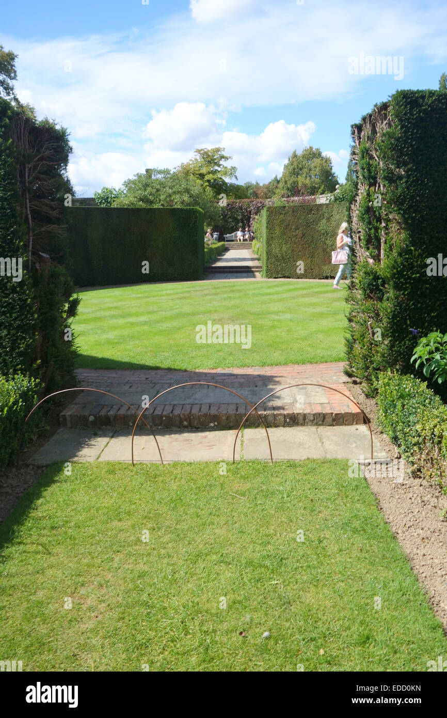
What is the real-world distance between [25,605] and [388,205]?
17.6ft

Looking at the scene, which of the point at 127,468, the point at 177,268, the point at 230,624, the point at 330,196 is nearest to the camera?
the point at 230,624

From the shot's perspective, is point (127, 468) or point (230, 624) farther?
point (127, 468)

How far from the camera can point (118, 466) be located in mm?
5090

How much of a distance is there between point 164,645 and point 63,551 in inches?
49.9

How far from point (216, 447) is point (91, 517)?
171 cm

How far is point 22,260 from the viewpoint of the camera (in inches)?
223

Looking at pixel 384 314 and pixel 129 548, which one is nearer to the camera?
pixel 129 548

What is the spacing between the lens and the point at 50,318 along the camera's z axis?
625 cm

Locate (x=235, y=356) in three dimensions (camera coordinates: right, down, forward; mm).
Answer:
(209, -51, 8836)

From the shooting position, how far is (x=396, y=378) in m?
5.67

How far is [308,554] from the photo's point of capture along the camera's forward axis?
3.62 metres

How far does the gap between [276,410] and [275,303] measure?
8.52 meters

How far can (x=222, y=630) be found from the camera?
295 cm

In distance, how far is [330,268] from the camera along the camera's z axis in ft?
67.9

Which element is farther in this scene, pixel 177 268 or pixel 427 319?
pixel 177 268

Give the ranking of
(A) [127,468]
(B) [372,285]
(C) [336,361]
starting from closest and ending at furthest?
(A) [127,468], (B) [372,285], (C) [336,361]

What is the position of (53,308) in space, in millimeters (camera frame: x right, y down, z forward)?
(-2182, -646, 6297)

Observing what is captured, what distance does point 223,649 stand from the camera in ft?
9.26

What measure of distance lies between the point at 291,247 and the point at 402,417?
661 inches

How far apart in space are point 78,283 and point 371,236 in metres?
17.4

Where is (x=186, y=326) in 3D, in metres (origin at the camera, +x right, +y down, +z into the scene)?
(-0.86, -0.76, 11.45)

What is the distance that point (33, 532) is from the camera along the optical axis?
4023 millimetres
